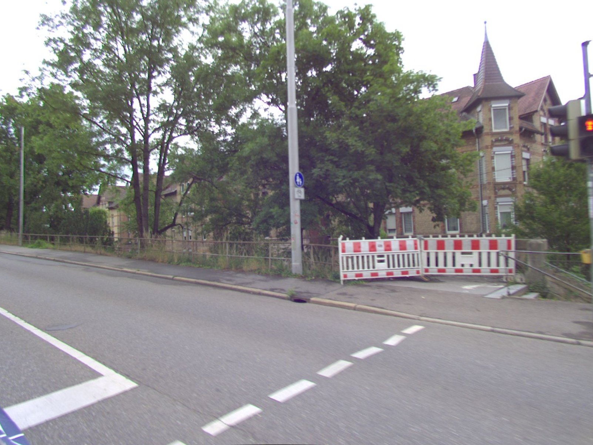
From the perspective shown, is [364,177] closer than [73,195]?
Yes

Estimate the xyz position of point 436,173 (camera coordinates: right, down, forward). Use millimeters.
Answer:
(4851, -1656, 13089)

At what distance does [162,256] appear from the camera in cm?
1476

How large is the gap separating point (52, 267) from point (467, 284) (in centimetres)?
1398

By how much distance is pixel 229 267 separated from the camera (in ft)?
40.9

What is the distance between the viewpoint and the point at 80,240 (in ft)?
76.6

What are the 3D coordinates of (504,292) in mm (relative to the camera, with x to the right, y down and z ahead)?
(4187, 1361, 7668)

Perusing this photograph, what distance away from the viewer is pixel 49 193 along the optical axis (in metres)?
28.9

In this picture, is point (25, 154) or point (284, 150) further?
point (25, 154)

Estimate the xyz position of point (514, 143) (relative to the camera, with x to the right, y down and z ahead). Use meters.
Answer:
(13.98, -4.90, 24.40)

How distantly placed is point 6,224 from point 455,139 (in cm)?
3988

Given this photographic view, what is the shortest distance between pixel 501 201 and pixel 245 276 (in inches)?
799

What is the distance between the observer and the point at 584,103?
18.2 feet

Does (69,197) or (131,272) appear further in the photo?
(69,197)

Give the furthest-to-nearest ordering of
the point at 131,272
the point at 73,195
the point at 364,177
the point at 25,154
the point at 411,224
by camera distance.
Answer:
the point at 73,195
the point at 25,154
the point at 411,224
the point at 131,272
the point at 364,177

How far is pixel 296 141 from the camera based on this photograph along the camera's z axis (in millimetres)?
10226

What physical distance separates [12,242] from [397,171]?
32.5m

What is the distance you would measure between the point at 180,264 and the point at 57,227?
19818 millimetres

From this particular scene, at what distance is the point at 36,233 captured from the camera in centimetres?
2679

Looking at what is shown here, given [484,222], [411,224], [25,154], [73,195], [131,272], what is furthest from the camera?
[73,195]

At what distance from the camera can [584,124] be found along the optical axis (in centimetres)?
537

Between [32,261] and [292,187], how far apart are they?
1337 cm

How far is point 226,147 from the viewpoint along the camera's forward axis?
14.9 metres
